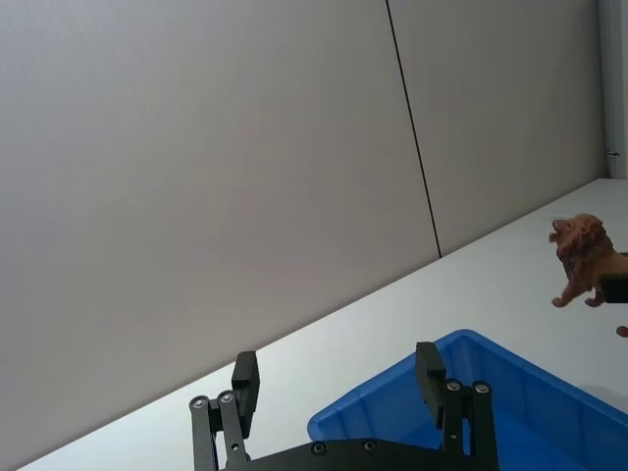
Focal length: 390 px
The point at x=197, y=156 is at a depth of 49.9 cm.
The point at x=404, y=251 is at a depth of 68.0 cm.
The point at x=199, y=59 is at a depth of 48.7 cm.
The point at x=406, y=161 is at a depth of 64.3 cm.
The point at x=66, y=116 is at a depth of 44.1 cm.
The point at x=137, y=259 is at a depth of 49.3 cm.
